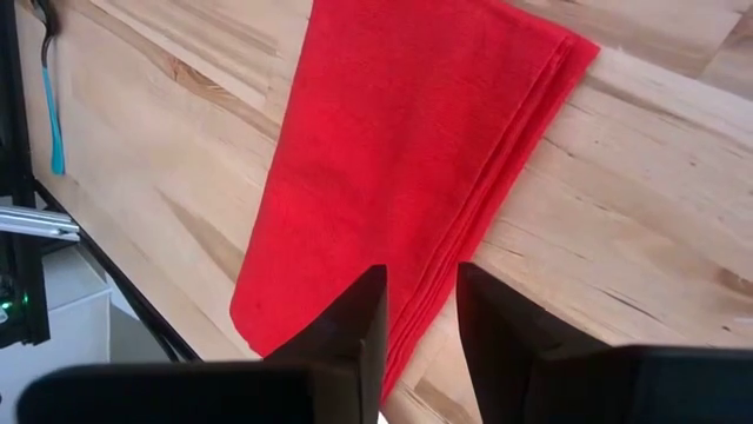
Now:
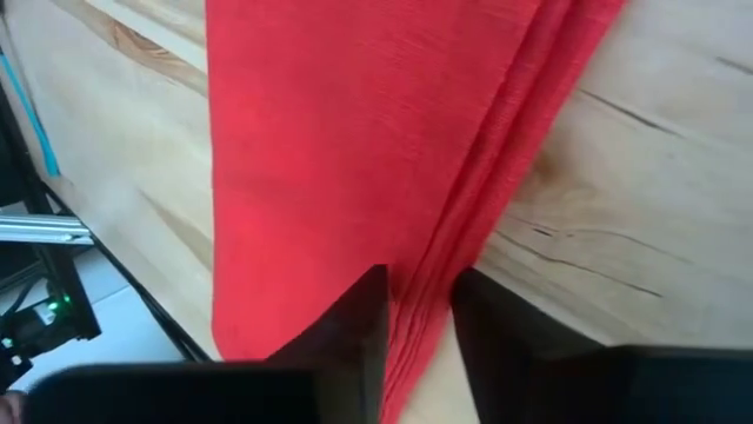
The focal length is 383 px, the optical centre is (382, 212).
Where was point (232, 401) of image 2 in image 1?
on the gripper
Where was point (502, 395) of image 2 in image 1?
on the gripper
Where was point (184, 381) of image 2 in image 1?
on the gripper
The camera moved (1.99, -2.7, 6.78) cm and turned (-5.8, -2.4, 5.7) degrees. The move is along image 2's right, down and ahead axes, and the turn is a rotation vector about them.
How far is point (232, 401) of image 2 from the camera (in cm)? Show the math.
Match in image 1: it moves with the camera, so can't triangulate
Depth: about 3.5 cm
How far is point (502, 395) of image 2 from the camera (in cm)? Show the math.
Match in image 1: it moves with the camera, so can't triangulate
Depth: about 7.0 cm
